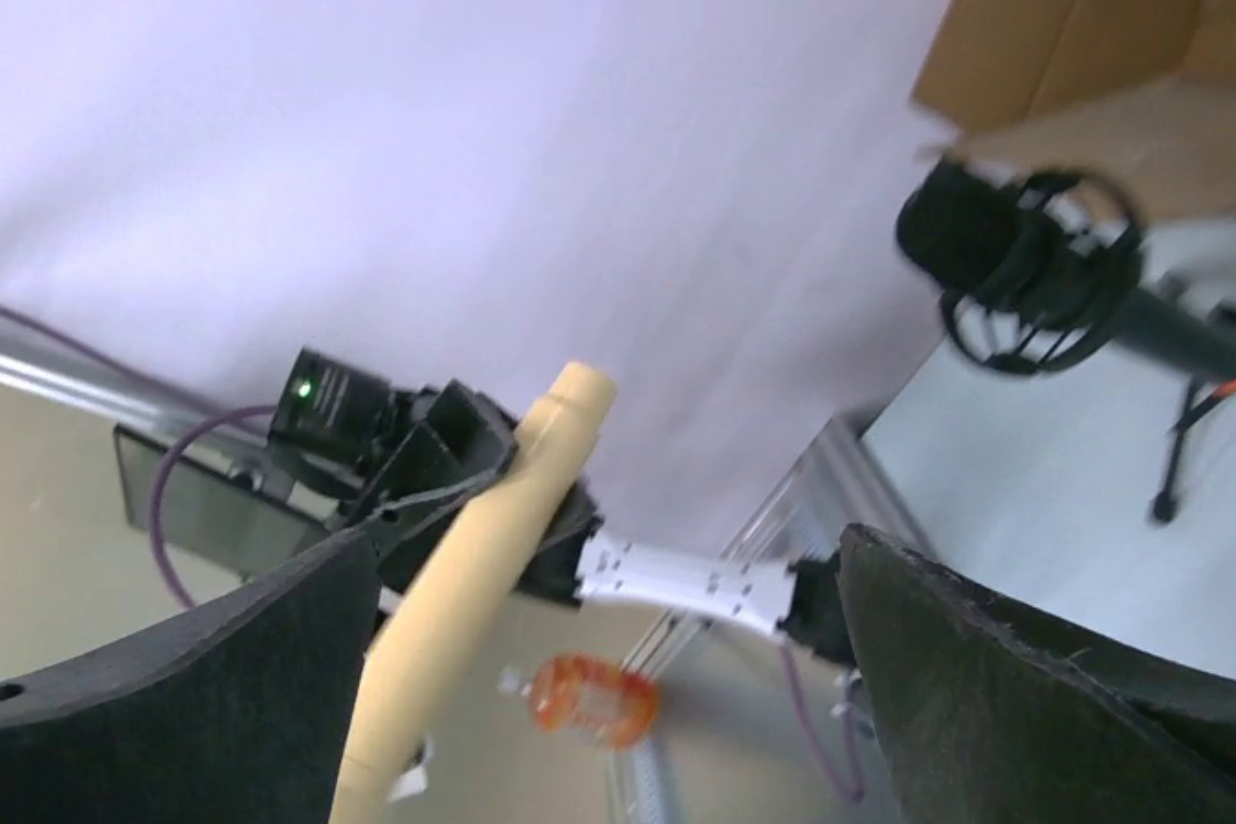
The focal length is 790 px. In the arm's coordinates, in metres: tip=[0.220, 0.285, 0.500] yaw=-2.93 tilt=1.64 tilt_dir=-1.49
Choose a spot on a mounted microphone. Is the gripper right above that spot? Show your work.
Mounted microphone: at (1022, 248)
Where the gripper would land: right of the image
Offset right in the image ≈ 0.049 m (as if seen from straight overhead; perspective puts the point's pixel left of the landing spot)
Offset up in the image ≈ 0.197 m
Image right, in the arm's axes = (cos(yaw), sin(yaw)) = (cos(-2.93), sin(-2.93)) = (-0.978, -0.210)
Image up, in the arm's axes = (-sin(yaw), cos(yaw)) = (0.210, -0.978)
Move = offset right × image right + offset up × image up = 0.049 × (-0.978, -0.210) + 0.197 × (0.210, -0.978) = (-0.007, -0.203) m
New position = tip + move = (0.220, 0.285) + (-0.007, -0.203) = (0.213, 0.082) m
Length of the move = √((-0.007)² + (-0.203)²) = 0.203 m
Lined up (within 0.02 m)? 0.203 ≥ 0.02, so no
